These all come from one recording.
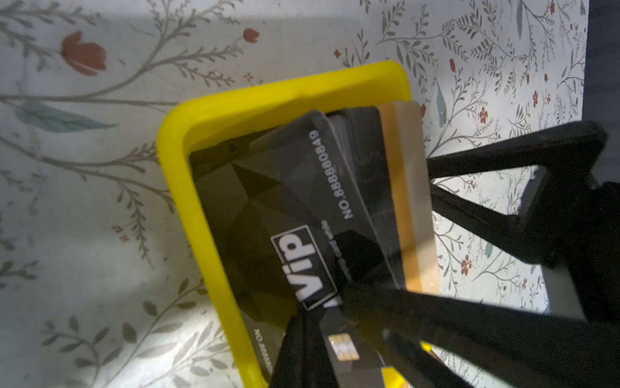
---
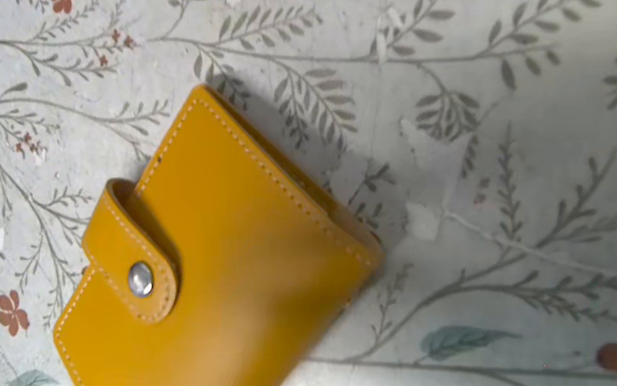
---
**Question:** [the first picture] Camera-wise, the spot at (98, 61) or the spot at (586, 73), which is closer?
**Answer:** spot at (98, 61)

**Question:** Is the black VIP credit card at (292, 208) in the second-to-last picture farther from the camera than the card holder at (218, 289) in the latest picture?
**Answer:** no

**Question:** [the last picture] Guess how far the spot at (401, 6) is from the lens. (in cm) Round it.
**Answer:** 13

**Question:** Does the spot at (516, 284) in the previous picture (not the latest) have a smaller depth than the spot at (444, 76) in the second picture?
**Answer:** no

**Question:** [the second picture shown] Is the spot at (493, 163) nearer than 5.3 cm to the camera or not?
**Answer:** no

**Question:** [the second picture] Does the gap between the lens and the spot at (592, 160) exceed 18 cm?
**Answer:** no

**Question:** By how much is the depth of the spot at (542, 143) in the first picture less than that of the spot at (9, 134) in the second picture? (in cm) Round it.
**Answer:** 8

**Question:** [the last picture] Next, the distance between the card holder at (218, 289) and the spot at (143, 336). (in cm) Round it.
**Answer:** 3

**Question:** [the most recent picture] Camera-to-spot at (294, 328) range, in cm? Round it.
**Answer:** 13

